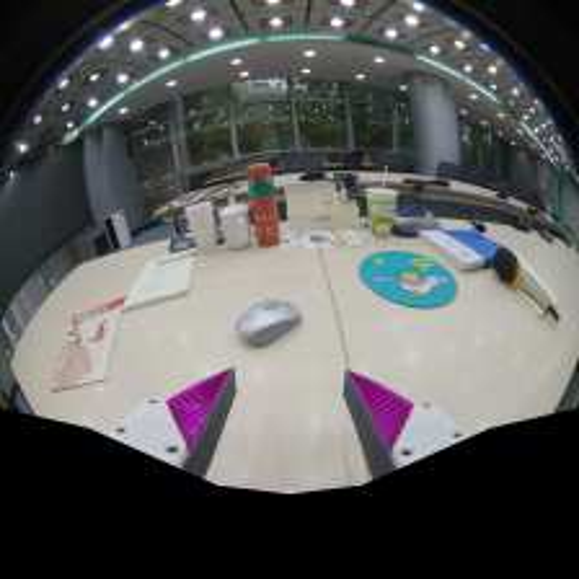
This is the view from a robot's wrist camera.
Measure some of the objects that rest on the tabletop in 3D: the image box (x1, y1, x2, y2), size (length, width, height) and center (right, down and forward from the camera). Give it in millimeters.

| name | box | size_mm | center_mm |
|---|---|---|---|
| silver computer mouse | [235, 300, 302, 346] | [88, 47, 35] | [-30, 51, 325] |

